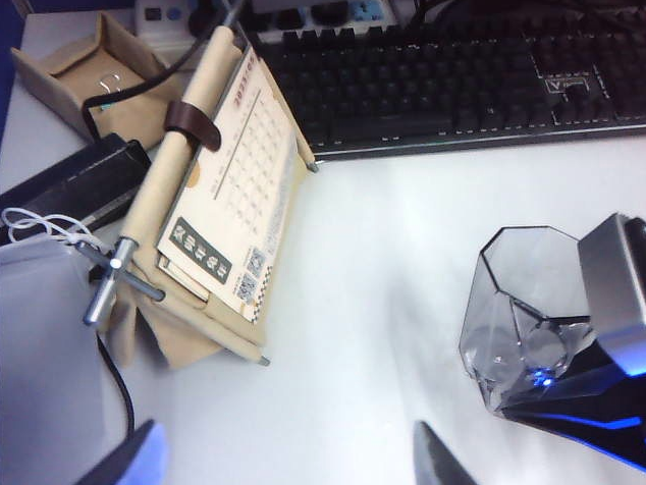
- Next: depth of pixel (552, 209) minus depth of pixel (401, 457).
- 106 millimeters farther.
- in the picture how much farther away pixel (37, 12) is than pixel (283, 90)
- Around 84 millimeters deeper.
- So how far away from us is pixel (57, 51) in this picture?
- Roughly 474 millimeters from the viewpoint.
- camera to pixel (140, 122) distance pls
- It's about 433 millimeters away.
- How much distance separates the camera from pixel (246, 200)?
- Approximately 326 millimeters.
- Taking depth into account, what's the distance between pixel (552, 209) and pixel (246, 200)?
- I get 291 millimeters.
